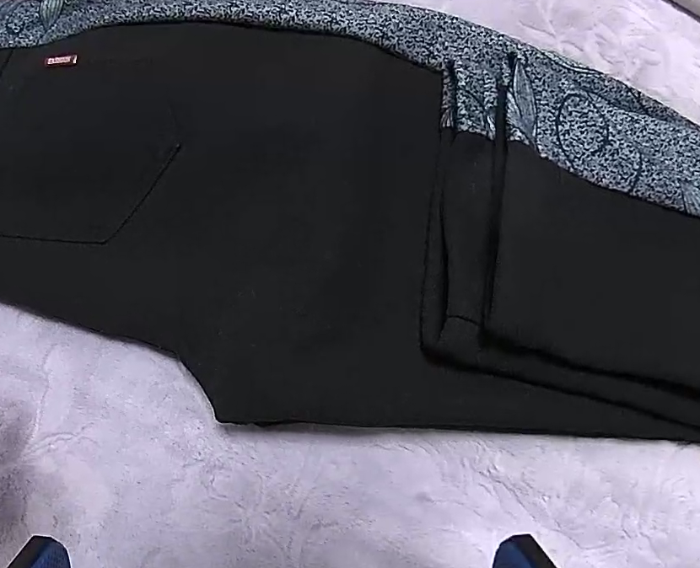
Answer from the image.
Between the surface at 615,507 and the surface at 500,50, the one lying at greater depth is the surface at 500,50.
In camera coordinates, the surface at 275,226 has a depth of 205 millimeters.
The picture puts the surface at 323,303 at a depth of 198 millimeters.
The direct distance between the surface at 544,426 and the surface at 183,200 works out to 174 millimeters.
The straight-line distance between the surface at 500,50 and the surface at 224,346 is 191 millimeters.
